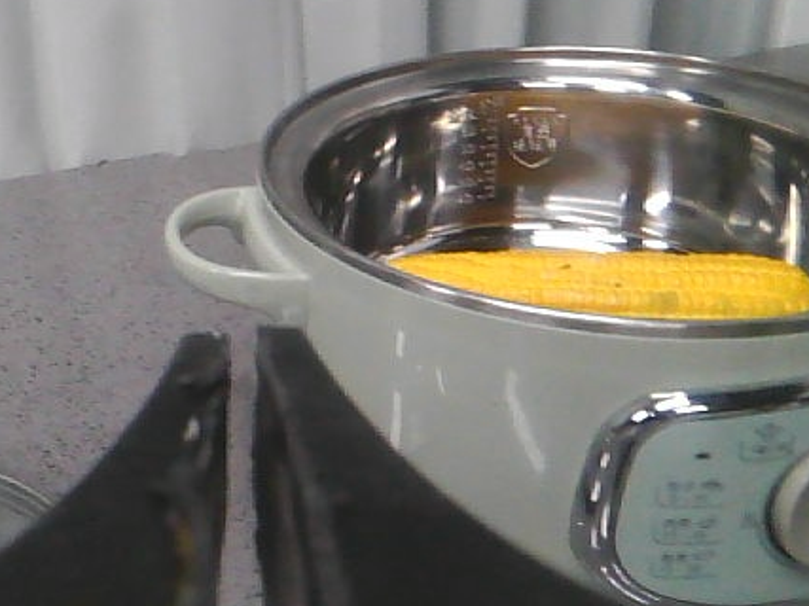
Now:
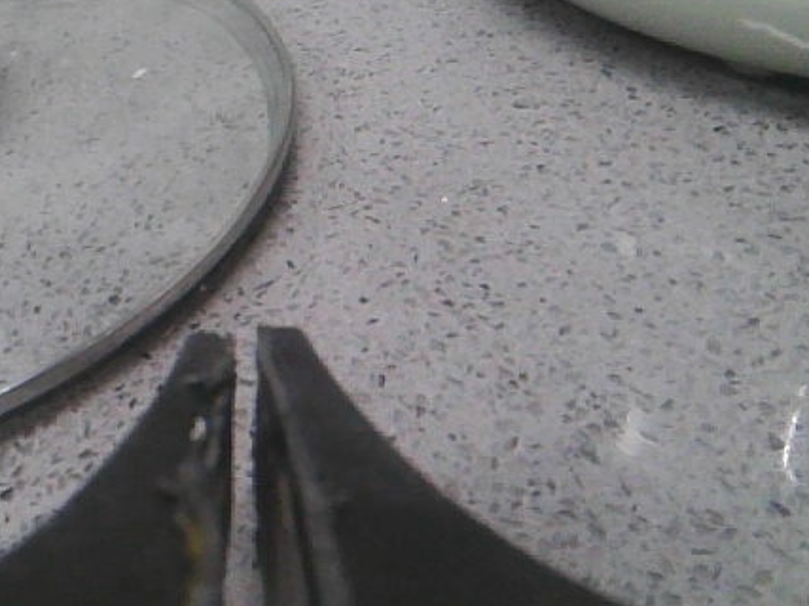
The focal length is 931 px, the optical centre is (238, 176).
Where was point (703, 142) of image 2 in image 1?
out of view
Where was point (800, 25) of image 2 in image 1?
out of view
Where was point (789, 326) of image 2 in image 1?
out of view
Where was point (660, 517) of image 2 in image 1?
out of view
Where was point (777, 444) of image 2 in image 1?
out of view
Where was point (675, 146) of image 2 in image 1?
out of view
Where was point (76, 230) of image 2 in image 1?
out of view
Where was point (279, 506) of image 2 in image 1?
on the gripper
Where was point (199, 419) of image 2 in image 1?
on the gripper
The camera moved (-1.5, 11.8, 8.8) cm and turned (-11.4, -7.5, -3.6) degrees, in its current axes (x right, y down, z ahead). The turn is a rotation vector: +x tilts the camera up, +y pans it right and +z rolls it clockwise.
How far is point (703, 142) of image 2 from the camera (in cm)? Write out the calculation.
Match in image 1: out of view, so can't triangulate
Depth ≈ 23.2 cm
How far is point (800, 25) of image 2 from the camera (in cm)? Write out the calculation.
Match in image 1: out of view, so can't triangulate
Depth ≈ 21.5 cm
